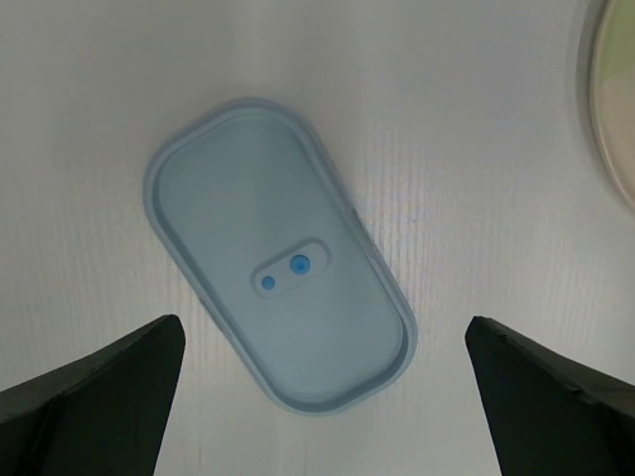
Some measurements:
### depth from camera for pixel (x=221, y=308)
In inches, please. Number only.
11.3

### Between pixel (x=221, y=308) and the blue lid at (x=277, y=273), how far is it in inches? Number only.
1.5

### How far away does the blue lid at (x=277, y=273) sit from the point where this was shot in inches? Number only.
11.1

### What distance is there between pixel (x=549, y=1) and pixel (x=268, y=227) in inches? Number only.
7.6

